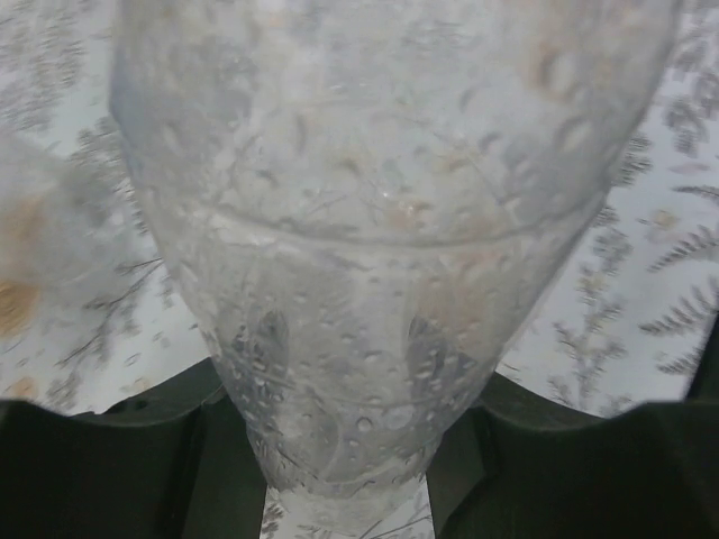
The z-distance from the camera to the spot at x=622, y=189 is 21.8 cm.
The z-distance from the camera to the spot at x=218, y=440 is 7.9 cm.
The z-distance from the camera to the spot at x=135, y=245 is 23.6 cm.
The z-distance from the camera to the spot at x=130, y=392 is 22.5 cm.
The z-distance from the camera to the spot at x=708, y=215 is 21.3 cm.
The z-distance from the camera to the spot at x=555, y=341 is 21.1 cm.
